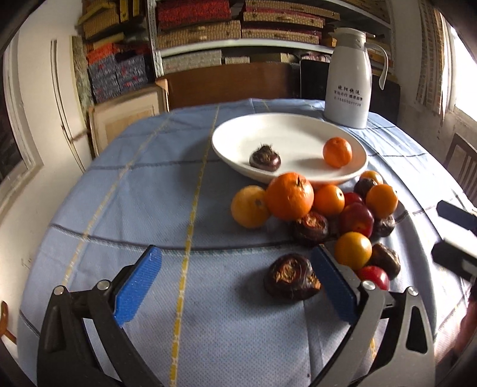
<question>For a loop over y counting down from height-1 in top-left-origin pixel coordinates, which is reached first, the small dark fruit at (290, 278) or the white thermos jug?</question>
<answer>The small dark fruit</answer>
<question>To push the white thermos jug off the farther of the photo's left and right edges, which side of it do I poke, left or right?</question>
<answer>Right</answer>
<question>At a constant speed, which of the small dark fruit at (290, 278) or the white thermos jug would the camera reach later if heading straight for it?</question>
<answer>The white thermos jug</answer>
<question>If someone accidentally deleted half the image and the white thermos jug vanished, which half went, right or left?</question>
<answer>Right</answer>
